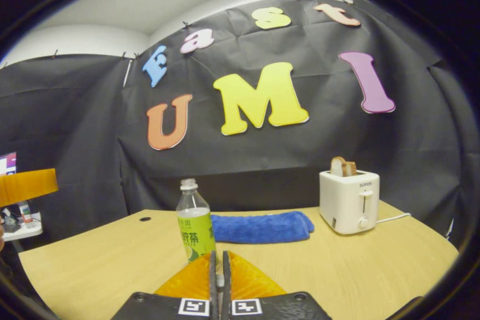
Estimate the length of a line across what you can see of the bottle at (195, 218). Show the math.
Physical size: about 5.8 cm
Endpoints: (178, 222), (211, 216)
Size in the image = sqrt((211 - 178)^2 + (222 - 216)^2) = 34 px
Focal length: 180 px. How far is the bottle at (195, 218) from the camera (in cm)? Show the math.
Distance from the camera = focal length * physical size / size in the image = 180 * 5.8 / 34 = 30.7 cm
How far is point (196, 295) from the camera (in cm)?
7.5
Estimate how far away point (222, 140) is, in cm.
71.0
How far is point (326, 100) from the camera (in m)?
0.49
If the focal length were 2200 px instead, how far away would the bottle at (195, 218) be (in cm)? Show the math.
Distance from the camera = focal length * physical size / size in the image = 2200 * 5.8 / 34 = 375.3 cm
